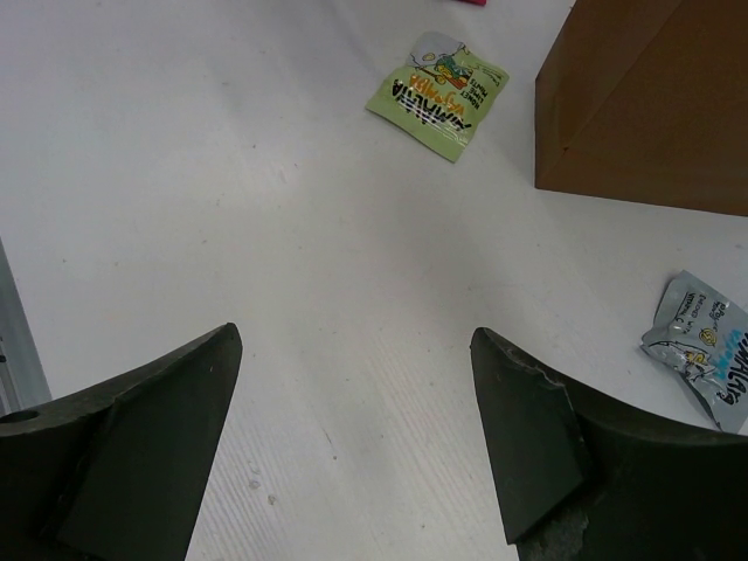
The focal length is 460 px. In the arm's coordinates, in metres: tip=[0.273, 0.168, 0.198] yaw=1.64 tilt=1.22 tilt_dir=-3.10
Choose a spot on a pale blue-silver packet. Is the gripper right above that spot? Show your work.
Pale blue-silver packet: at (701, 344)
Going straight down, the gripper lands at: (345, 395)
Gap right in the picture ≈ 0.257 m
Gap up in the picture ≈ 0.036 m
Picture right, in the arm's axes = (cos(yaw), sin(yaw)) = (cos(1.64), sin(1.64)) = (-0.069, 0.998)
Picture up, in the arm's axes = (-sin(yaw), cos(yaw)) = (-0.998, -0.069)
Move = gap right × picture right + gap up × picture up = 0.257 × (-0.069, 0.998) + 0.036 × (-0.998, -0.069) = (-0.054, 0.254) m
New position = tip + move = (0.273, 0.168) + (-0.054, 0.254) = (0.219, 0.422) m
Length of the move = √((-0.054)² + 0.254²) = 0.260 m
Lined up (within 0.02 m)? 0.260 ≥ 0.02, so no
